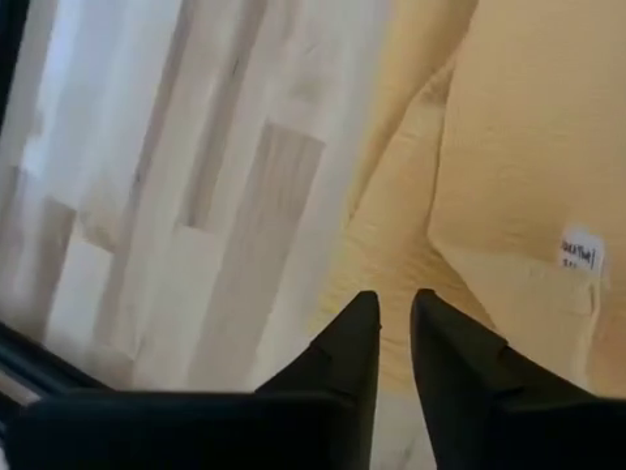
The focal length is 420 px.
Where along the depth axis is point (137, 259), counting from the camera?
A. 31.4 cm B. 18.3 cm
A.

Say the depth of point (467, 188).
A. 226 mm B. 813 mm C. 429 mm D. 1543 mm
A.

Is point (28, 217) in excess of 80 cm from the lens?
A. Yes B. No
B.

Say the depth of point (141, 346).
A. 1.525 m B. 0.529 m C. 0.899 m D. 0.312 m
D.

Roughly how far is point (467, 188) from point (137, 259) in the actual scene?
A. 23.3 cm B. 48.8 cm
A.

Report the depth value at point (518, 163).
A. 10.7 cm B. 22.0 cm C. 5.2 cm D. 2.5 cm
B.

